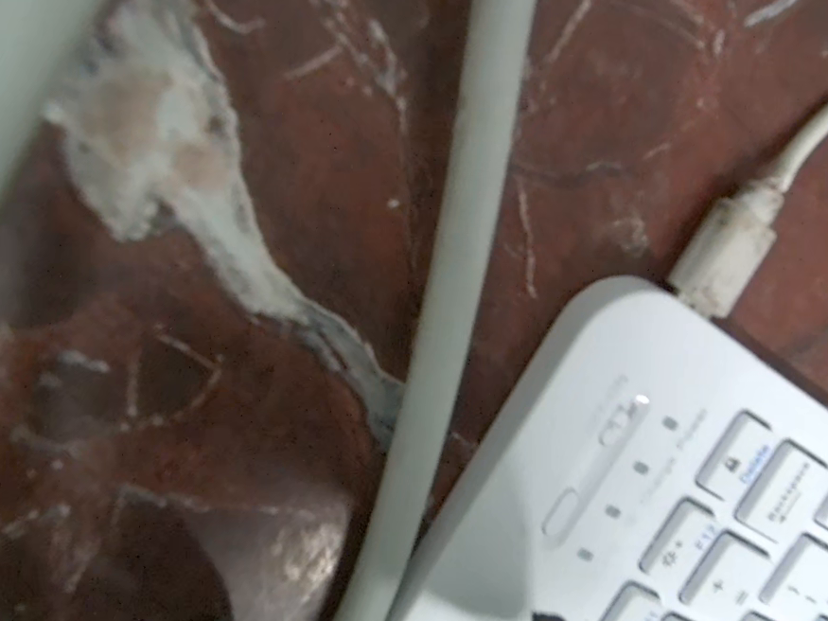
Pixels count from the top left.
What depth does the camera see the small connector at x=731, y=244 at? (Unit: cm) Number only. 9.5
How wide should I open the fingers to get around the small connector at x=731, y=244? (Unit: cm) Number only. 1.1
